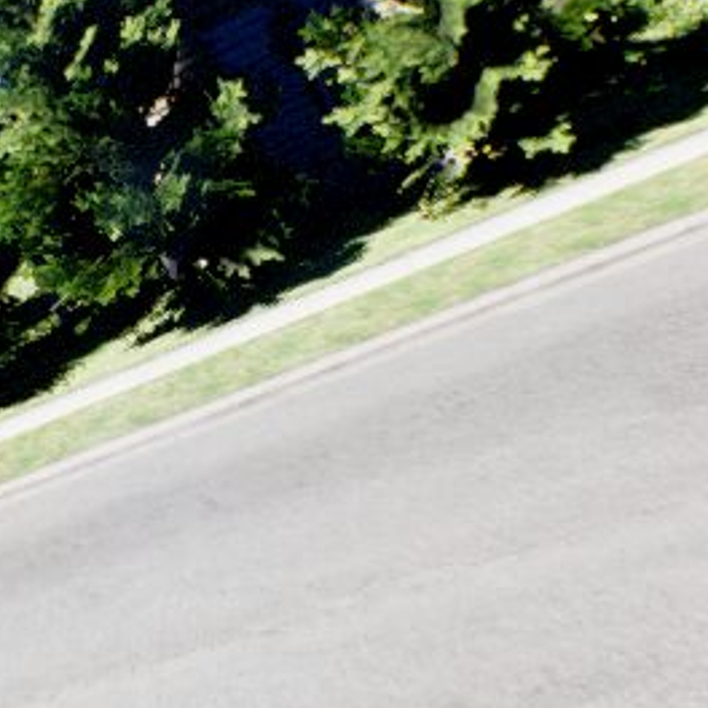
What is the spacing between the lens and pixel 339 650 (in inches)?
203

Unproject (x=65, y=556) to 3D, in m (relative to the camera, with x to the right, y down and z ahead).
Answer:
(-2.69, 1.88, 7.70)

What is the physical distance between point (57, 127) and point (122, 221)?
208cm

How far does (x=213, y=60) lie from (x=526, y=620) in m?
14.1

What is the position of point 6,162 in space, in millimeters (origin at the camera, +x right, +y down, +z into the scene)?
(-5586, -3113, 12867)

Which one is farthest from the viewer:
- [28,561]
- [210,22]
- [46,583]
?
[210,22]

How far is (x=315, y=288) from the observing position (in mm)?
12845

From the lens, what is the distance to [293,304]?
12.5 meters

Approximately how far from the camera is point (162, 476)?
28.4 feet

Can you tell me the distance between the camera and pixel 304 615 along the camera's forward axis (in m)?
5.58

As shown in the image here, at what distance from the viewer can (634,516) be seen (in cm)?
540

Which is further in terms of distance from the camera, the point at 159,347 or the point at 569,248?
the point at 159,347

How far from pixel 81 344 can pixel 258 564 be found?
37.2ft

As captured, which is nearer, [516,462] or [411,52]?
[516,462]

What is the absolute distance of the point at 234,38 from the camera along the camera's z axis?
1633 cm

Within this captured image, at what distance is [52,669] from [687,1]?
1010 inches

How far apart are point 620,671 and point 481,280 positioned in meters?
6.18

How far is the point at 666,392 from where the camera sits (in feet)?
21.6

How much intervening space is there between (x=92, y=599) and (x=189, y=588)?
98 centimetres

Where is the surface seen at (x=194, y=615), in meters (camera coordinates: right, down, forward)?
(-1.15, 1.82, 6.01)

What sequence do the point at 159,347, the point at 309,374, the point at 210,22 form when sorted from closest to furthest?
1. the point at 309,374
2. the point at 159,347
3. the point at 210,22

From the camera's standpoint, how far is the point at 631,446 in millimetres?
6090

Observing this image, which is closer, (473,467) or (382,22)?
(473,467)
